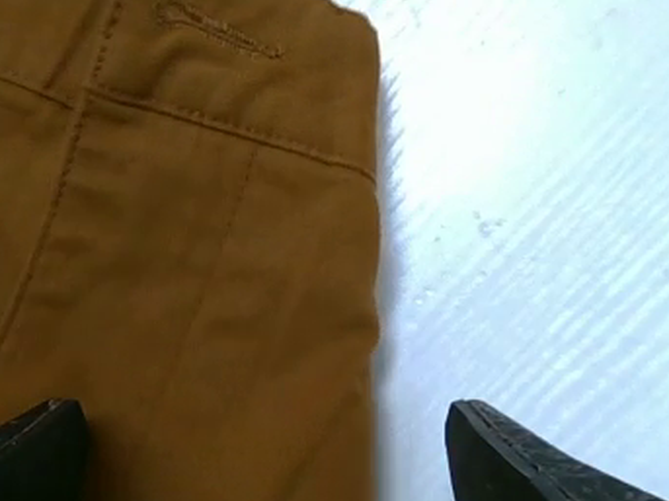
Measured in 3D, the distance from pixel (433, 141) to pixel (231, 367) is 7 cm.
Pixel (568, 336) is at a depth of 17 cm.
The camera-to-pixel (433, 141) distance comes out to 18 cm.
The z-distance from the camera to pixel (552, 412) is 17 cm.
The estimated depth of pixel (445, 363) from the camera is 17 cm.
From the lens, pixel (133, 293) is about 16 cm away.
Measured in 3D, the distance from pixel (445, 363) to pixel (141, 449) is 7 cm.
